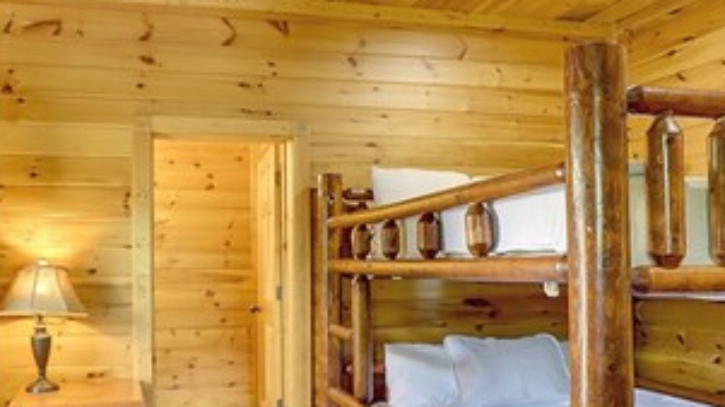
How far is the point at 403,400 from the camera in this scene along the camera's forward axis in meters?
2.97

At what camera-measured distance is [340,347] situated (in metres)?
3.26

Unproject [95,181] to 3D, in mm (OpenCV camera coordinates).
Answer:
(-1338, -107, 3086)

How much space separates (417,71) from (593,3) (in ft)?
3.24

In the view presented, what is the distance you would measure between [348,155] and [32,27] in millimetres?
1707

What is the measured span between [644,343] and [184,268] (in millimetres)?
3183

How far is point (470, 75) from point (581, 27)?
75 cm

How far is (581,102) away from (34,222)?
2.59 m

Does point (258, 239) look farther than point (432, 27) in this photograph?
Yes

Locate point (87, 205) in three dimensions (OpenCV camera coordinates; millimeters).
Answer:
(-1370, 12, 3066)

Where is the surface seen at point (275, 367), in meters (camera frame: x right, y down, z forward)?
(-0.50, 0.92, 3.52)

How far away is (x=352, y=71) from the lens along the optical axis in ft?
11.7

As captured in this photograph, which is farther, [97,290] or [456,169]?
[456,169]

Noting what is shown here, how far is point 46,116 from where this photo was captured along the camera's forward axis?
9.94 ft

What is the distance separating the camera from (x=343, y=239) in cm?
317

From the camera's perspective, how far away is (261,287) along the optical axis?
15.1ft

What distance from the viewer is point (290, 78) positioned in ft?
11.3

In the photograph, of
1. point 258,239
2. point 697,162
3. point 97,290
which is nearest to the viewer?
point 97,290

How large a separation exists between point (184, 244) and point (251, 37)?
212cm

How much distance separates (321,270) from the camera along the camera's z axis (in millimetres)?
3257

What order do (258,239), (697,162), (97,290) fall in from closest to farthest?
(97,290) → (697,162) → (258,239)

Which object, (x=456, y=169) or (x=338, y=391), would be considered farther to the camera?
(x=456, y=169)

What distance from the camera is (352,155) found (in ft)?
11.6
